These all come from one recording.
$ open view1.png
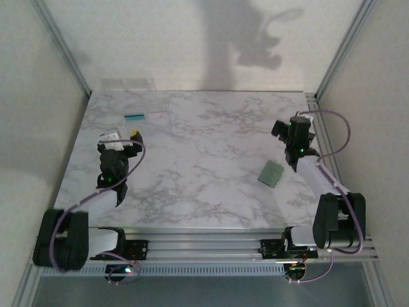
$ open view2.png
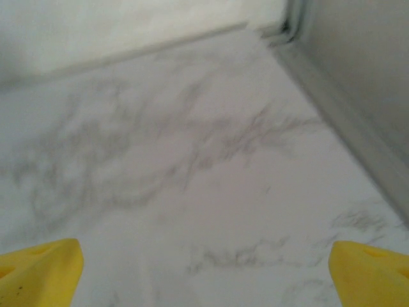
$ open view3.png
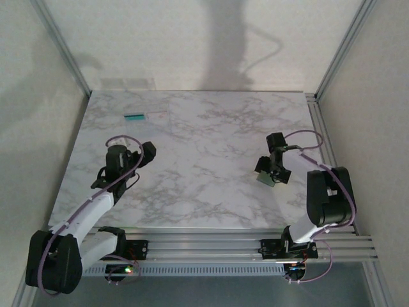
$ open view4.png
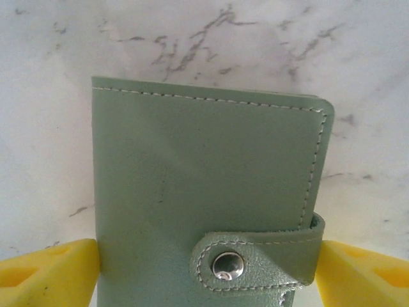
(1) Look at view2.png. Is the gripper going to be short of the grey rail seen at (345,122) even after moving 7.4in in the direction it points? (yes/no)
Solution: Yes.
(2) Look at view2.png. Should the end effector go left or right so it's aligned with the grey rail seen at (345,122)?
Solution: right
